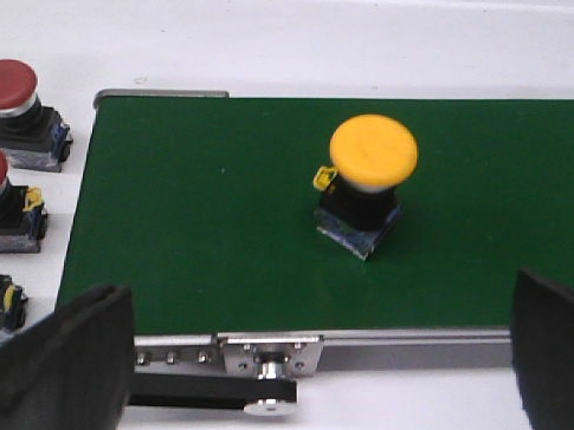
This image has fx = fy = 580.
* **depth separation the surface at (24, 363) to the surface at (107, 104):** 269 millimeters
* **Distance (the white worktop @ (416, 25), the yellow button @ (367, 178)):** 290 millimeters
* **depth of the white worktop @ (416, 25):** 483 millimeters
